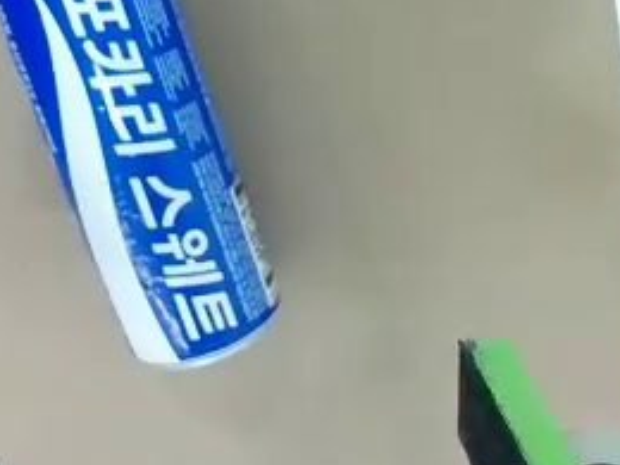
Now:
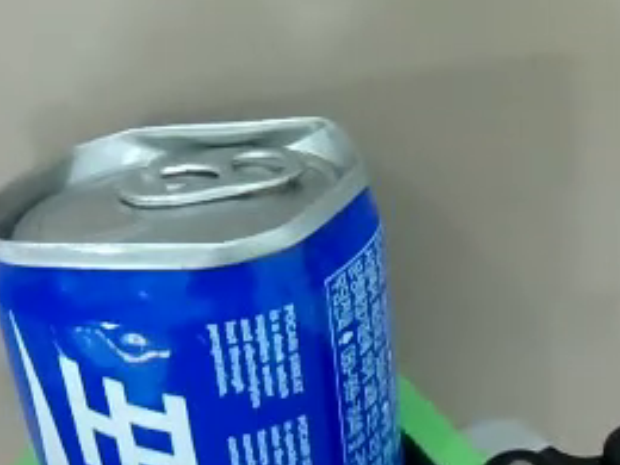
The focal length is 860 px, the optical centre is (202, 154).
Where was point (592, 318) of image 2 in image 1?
[292, 23]
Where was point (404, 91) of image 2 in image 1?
out of view
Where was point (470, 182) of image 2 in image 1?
out of view
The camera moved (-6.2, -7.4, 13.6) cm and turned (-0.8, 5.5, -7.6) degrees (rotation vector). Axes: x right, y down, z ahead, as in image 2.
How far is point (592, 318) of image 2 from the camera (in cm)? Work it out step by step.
Same point in image 1: (292, 23)
Lens distortion: too large to triangulate
Depth ≈ 14.3 cm
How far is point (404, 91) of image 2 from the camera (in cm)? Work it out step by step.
Same point in image 1: out of view, so can't triangulate
Depth ≈ 13.4 cm
